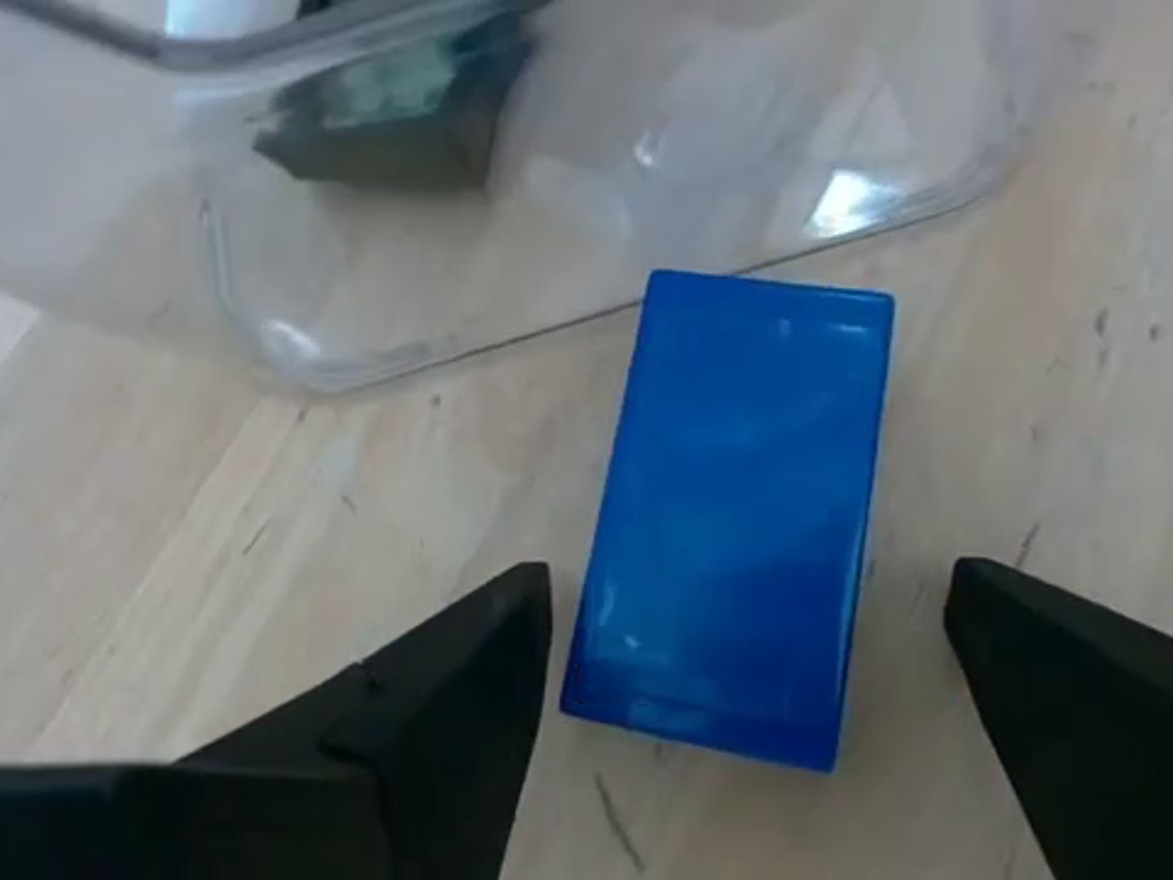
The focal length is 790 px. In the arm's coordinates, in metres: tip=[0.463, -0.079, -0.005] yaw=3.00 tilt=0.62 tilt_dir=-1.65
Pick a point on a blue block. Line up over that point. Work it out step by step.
Blue block: at (731, 512)
Where the gripper would land: (751, 585)
Error right in the picture ~ -0.002 m
Error up in the picture ~ 0.009 m
Picture right, in the arm's axes = (cos(yaw), sin(yaw)) = (cos(3.00), sin(3.00)) = (-0.990, 0.141)
Picture up, in the arm's axes = (-sin(yaw), cos(yaw)) = (-0.141, -0.990)
Move = error right * picture right + error up * picture up = -0.002 * (-0.990, 0.141) + 0.009 * (-0.141, -0.990) = (0.001, -0.009) m
Target = tip + move = (0.463, -0.079) + (0.001, -0.009) = (0.464, -0.088) m
Distance to move = sqrt(0.001**2 + (-0.009)**2) = 0.009 m
Lined up already (within 0.02 m)? 0.009 < 0.02, so yes
